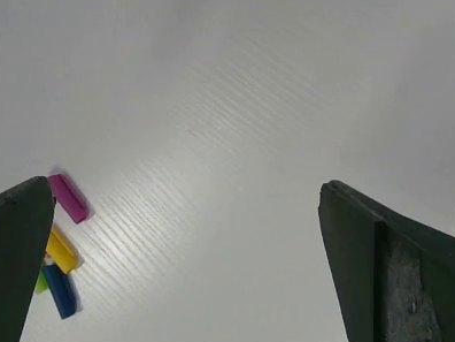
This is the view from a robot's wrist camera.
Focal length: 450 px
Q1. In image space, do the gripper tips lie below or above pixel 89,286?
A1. Above

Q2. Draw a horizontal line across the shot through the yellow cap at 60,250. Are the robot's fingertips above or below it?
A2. Above

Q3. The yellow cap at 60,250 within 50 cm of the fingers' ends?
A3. Yes

